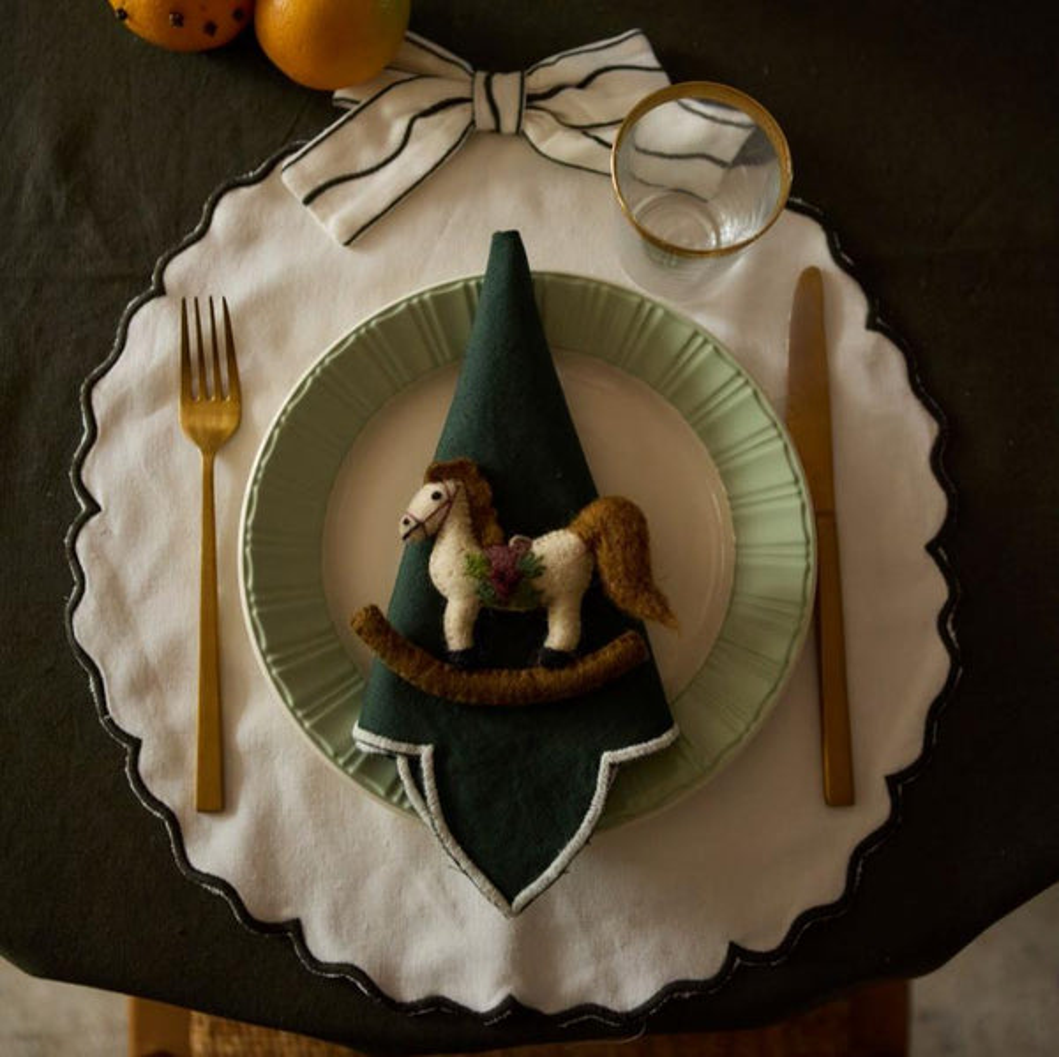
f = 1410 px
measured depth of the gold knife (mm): 588
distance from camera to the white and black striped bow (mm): 610
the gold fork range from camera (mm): 593
